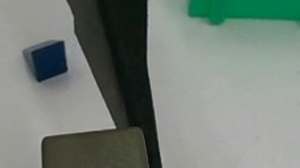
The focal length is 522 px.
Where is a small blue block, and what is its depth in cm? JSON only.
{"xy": [47, 60], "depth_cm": 44.3}
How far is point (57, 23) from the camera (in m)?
0.496
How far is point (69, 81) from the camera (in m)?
0.458
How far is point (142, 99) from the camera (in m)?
0.162
